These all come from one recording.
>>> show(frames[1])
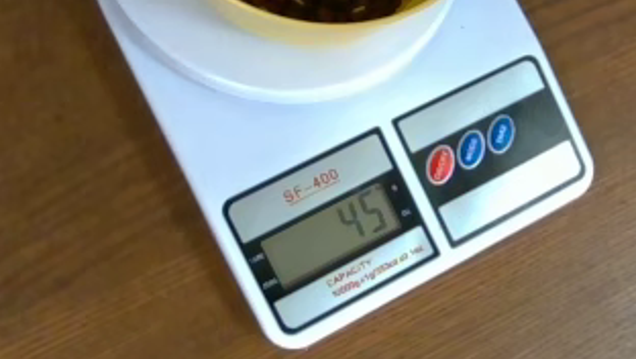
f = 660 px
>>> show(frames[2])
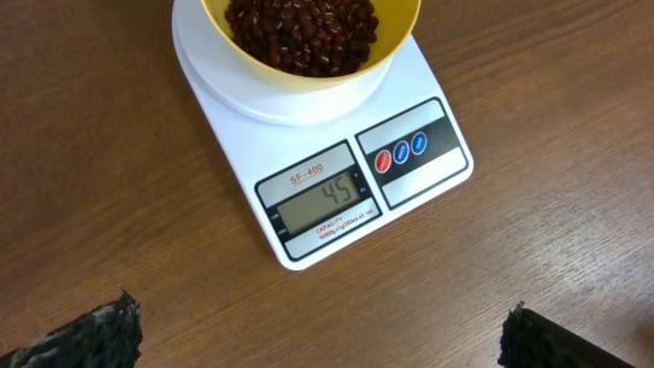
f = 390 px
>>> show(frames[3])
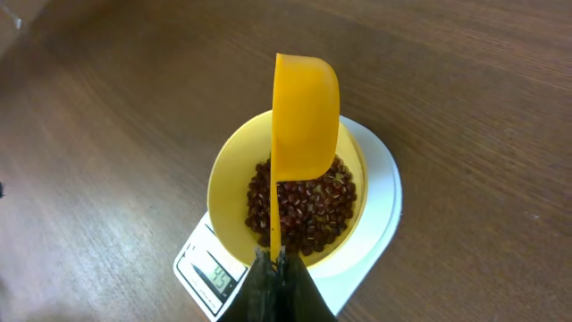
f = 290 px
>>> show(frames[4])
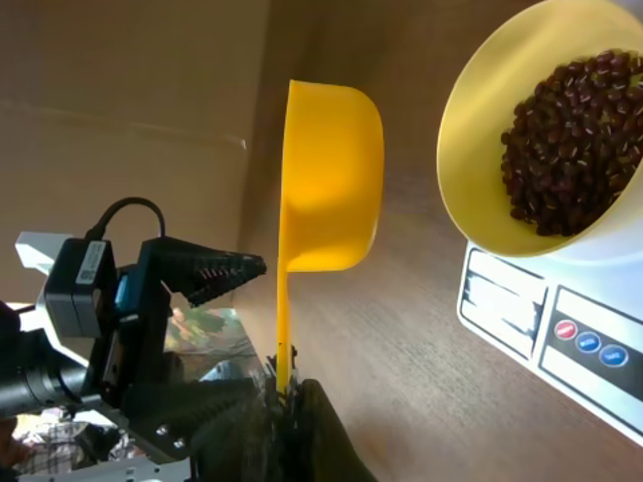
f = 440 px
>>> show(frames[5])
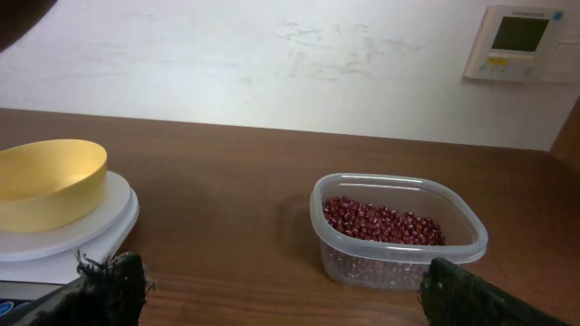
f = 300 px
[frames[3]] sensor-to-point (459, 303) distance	21.2 centimetres
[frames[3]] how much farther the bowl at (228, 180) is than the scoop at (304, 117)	13.0 centimetres
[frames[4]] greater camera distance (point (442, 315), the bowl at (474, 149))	Point (442, 315)
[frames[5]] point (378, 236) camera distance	29.9 centimetres
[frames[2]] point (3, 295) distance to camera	23.3 centimetres
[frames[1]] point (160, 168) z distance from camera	26.8 centimetres
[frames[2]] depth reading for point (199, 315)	24.8 centimetres
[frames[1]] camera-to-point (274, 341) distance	24.5 centimetres
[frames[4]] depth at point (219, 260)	30.8 centimetres
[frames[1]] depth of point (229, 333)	25.9 centimetres
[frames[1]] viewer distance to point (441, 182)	26.1 centimetres
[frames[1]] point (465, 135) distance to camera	26.3 centimetres
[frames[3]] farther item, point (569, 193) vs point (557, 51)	Point (557, 51)
